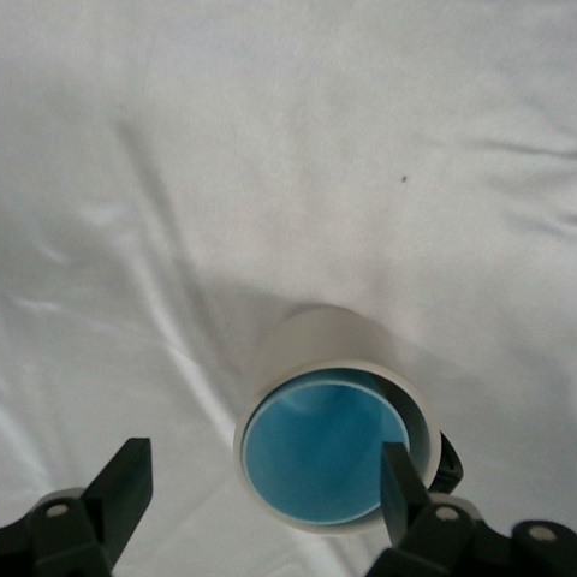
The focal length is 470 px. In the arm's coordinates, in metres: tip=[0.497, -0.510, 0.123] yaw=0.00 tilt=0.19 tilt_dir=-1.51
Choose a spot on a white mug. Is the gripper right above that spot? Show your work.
White mug: pixel (322, 362)
Going straight down, the gripper lands at: (270, 416)
Offset right in the image: about 0.022 m
Offset up in the image: about 0.022 m
Image right, in the arm's axes = (cos(yaw), sin(yaw)) = (cos(0.00), sin(0.00)) = (1.000, 0.000)
Image up, in the arm's axes = (-sin(yaw), cos(yaw)) = (0.000, 1.000)
Move = offset right * image right + offset up * image up = 0.022 * (1.000, 0.000) + 0.022 * (0.000, 1.000) = (0.022, 0.022) m
Target = tip + move = (0.497, -0.510) + (0.022, 0.022) = (0.519, -0.488) m
Length of the move = sqrt(0.022^2 + 0.022^2) = 0.031 m
Lined up (within 0.02 m)? 0.031 >= 0.02, so no
